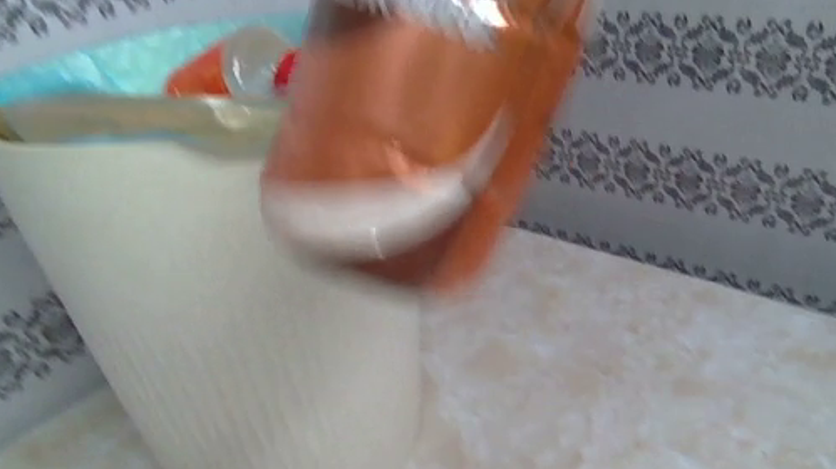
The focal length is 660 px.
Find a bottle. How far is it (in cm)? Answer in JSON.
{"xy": [441, 52], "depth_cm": 12.0}
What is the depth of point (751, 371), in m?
0.566
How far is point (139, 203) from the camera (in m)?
0.305
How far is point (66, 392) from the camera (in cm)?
62.1
